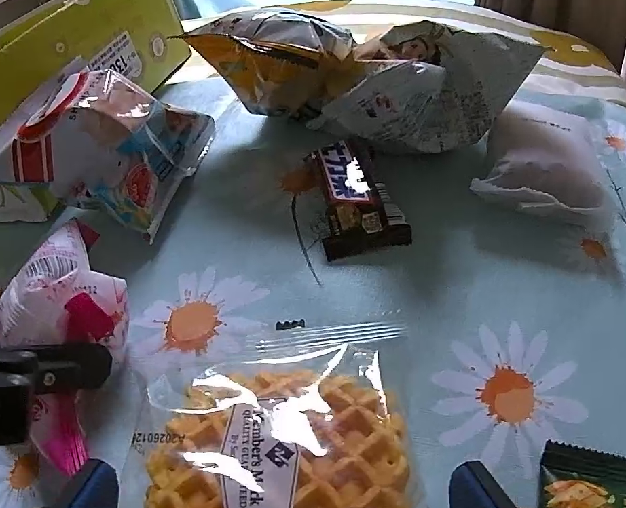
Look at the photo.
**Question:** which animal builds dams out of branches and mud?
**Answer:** Beavers build dams out of branches and mud.

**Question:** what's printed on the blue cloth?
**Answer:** It has white daisy-like flowers with orange centers.

**Question:** I need to know: is the open yellow-green box at pixel x=62, y=56 over 400 millimeters from the camera? (Y/N)
**Answer:** N.

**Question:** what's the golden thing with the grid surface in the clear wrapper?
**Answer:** a packaged waffle

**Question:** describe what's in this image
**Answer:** Several packaged snacks, including a waffle in a clear wrapper and a small dark-wrapped bar, are spread on a light blue floral cloth, with a yellow-green box at the back left and parts of a gripper at the edges.

